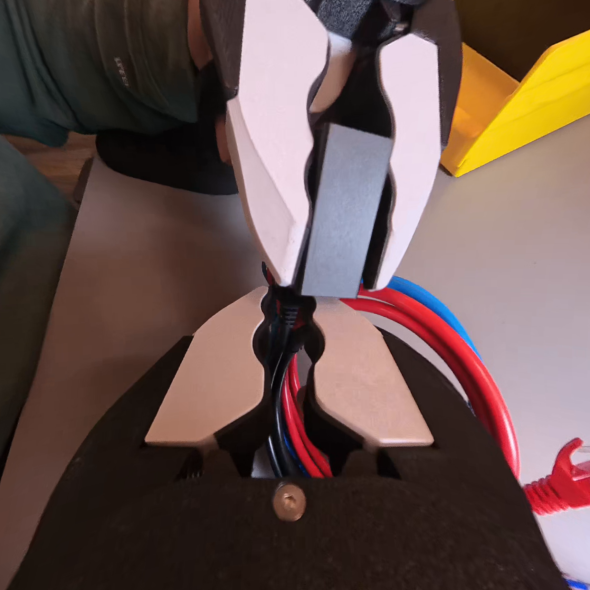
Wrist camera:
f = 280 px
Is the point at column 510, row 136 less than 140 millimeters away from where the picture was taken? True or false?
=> false
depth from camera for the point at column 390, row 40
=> about 103 millimeters
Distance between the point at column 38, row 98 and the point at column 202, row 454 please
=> about 341 millimeters
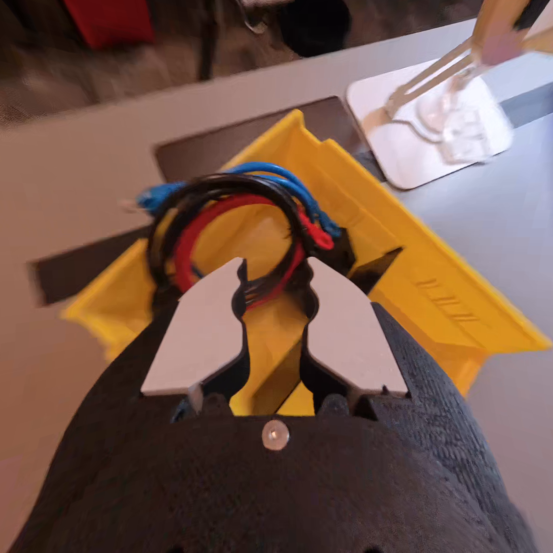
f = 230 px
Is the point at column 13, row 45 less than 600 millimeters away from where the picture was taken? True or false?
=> false
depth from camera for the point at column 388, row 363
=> about 70 millimeters
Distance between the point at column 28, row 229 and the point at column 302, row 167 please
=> about 277 millimeters
